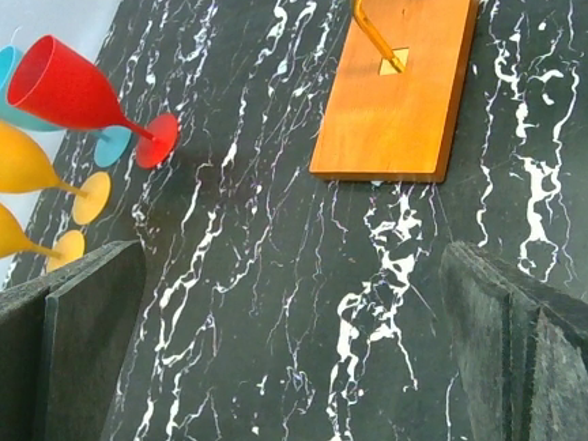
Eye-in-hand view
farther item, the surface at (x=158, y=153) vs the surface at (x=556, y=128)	surface at (x=158, y=153)
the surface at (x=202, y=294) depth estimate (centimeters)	52.2
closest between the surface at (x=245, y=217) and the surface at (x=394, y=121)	surface at (x=394, y=121)
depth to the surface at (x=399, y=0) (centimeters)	47.4
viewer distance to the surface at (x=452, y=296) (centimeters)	14.0
